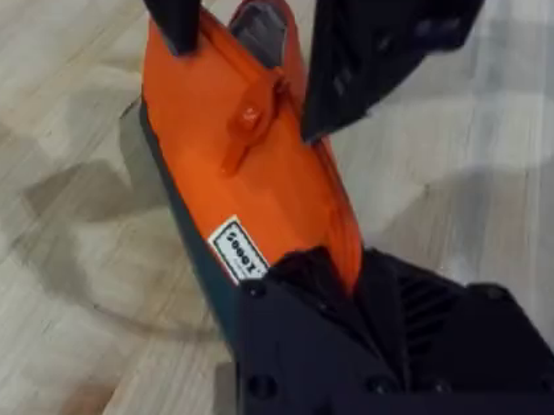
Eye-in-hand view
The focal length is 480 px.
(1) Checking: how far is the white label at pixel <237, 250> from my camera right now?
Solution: 0.198 m
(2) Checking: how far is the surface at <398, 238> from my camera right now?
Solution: 0.300 m
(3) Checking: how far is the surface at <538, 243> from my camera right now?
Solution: 0.315 m
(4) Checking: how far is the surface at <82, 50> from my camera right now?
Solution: 0.363 m
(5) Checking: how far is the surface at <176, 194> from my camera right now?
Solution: 0.267 m
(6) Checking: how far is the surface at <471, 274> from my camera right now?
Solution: 0.293 m
